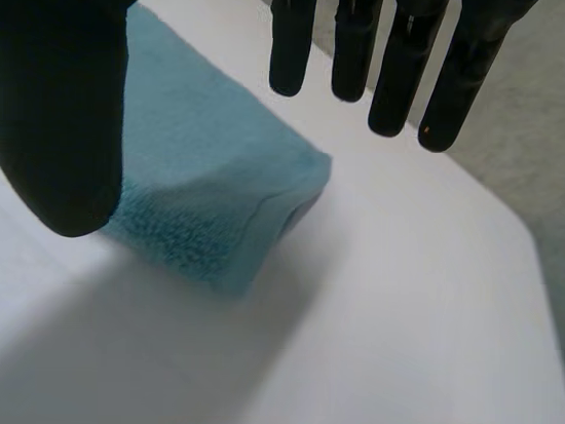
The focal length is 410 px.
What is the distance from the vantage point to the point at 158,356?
0.180m

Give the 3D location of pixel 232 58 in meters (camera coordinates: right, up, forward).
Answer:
(-0.057, 0.177, 0.458)

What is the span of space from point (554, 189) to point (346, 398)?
479 millimetres

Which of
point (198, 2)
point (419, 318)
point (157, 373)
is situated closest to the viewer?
point (157, 373)

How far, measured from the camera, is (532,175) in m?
0.546

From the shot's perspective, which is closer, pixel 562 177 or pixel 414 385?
pixel 414 385

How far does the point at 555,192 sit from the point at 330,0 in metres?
0.407

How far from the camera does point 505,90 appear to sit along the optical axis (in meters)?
0.518

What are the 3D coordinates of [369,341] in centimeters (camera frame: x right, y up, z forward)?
(5.8, -8.7, 27.4)

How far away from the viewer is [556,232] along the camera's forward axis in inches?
22.25

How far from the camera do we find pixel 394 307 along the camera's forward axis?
0.318 meters

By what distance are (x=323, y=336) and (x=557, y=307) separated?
53.3 cm

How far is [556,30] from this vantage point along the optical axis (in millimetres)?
472

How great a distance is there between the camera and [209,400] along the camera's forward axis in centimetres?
18.3

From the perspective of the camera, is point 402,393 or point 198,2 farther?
point 198,2

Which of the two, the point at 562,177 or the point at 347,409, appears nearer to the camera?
the point at 347,409

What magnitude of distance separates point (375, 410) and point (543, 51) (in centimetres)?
48.1

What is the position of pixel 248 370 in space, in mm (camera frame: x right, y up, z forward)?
(-17, -79, 205)

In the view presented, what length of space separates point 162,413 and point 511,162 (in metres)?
0.549

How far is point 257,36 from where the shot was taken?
1.721ft

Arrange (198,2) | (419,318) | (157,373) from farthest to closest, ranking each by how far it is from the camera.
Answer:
(198,2)
(419,318)
(157,373)

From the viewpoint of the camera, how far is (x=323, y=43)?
58.0cm

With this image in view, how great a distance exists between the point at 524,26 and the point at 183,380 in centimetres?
54.7
